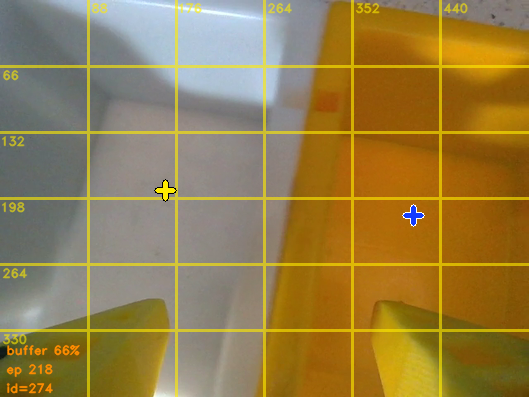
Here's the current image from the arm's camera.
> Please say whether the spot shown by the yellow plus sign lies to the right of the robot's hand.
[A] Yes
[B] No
[B] No
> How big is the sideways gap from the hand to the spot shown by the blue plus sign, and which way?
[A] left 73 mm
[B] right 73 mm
[B] right 73 mm
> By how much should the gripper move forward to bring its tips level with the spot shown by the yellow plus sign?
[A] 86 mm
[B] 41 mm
[A] 86 mm
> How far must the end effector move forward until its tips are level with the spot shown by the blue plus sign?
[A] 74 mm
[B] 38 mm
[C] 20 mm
[A] 74 mm
